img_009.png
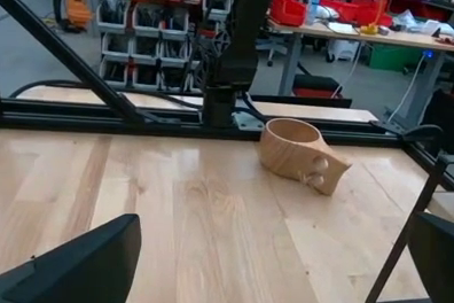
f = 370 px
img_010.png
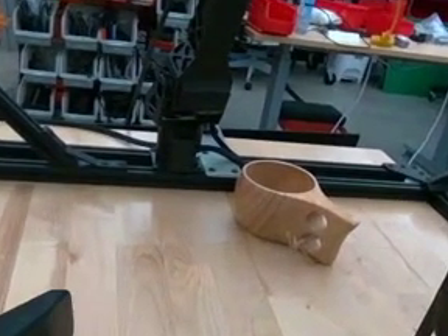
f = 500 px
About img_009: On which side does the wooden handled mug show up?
right

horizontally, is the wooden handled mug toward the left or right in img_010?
right

